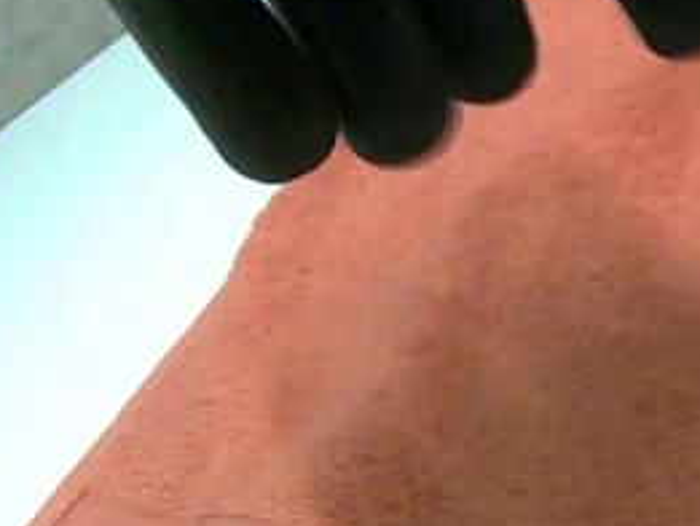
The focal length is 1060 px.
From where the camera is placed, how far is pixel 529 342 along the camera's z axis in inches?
9.30

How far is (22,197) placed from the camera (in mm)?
534

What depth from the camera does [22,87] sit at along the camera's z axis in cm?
64.9

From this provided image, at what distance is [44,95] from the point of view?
0.65m

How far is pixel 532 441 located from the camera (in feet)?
0.71

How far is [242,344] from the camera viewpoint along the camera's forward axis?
305 mm

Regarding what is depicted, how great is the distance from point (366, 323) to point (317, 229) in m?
0.05

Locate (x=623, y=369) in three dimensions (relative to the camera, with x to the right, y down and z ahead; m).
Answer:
(0.057, 0.022, 0.216)

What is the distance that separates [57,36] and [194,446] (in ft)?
1.38

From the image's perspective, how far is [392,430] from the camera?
9.52 inches

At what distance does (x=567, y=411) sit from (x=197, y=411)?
4.58 inches

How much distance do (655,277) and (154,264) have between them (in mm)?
214

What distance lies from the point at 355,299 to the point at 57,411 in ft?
0.41

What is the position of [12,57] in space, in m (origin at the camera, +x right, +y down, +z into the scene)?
(-0.193, -0.120, 0.642)

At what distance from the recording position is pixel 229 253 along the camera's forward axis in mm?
366

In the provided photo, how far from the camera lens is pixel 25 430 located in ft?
1.19

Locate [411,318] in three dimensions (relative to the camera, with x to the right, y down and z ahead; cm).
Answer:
(1.6, 1.3, 26.5)
